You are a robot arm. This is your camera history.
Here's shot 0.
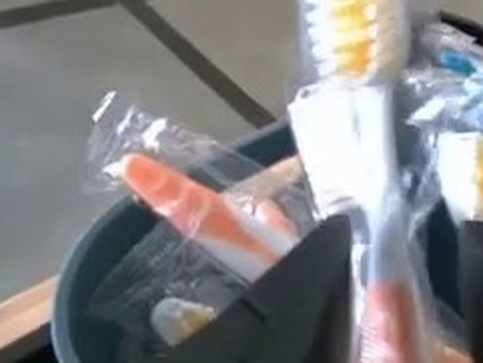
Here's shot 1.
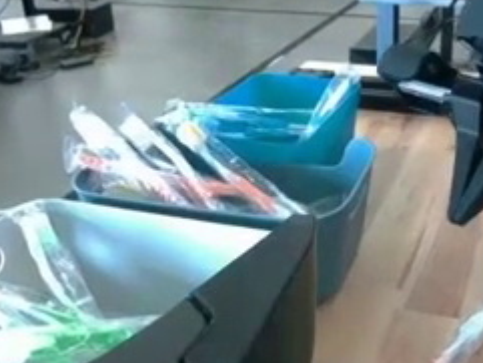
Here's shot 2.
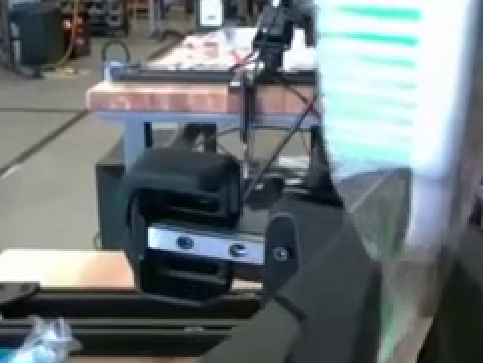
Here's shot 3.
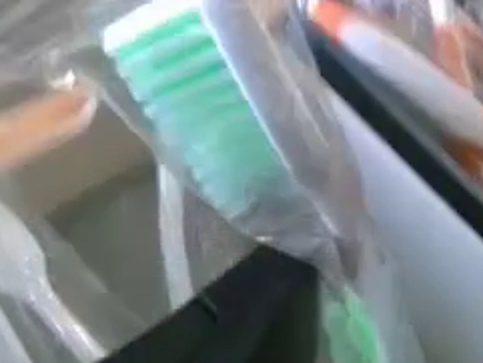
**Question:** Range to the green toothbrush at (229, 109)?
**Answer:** About 10.0 centimetres

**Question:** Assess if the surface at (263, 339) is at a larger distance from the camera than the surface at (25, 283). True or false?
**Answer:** False

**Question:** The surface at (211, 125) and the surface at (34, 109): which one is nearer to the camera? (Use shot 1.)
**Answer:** The surface at (211, 125)

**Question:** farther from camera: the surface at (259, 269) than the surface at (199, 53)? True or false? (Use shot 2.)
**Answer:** False

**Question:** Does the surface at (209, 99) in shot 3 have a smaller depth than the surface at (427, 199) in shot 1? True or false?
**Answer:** True

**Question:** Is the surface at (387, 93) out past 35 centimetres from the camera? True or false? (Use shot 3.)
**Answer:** False

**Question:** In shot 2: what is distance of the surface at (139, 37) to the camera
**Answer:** About 499.0 centimetres

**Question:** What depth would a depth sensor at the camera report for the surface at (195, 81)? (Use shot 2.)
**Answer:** About 159.8 centimetres

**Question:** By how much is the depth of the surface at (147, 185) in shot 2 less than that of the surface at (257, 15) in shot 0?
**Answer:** 176.2 centimetres

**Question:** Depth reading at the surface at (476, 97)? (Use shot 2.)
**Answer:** About 7.8 centimetres

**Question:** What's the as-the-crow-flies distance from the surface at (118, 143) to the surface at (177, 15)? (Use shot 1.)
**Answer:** About 476.5 centimetres

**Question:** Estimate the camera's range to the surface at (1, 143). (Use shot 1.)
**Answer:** About 313.0 centimetres

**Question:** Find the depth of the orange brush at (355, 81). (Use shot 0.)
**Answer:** About 15.1 centimetres

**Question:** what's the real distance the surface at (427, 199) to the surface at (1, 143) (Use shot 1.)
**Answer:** About 284.4 centimetres

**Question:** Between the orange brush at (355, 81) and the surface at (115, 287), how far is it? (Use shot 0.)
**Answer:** About 7.0 centimetres

